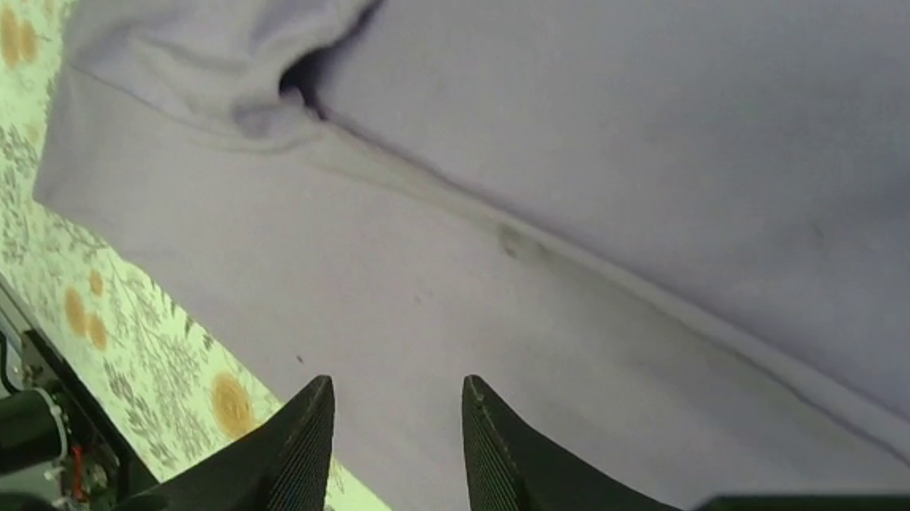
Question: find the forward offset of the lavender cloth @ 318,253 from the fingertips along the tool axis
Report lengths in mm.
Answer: 115 mm.

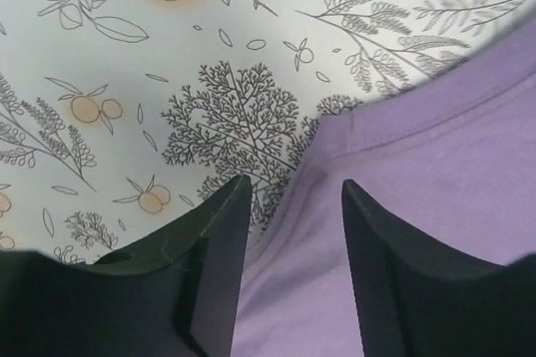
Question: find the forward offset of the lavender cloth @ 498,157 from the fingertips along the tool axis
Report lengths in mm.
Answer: 23 mm.

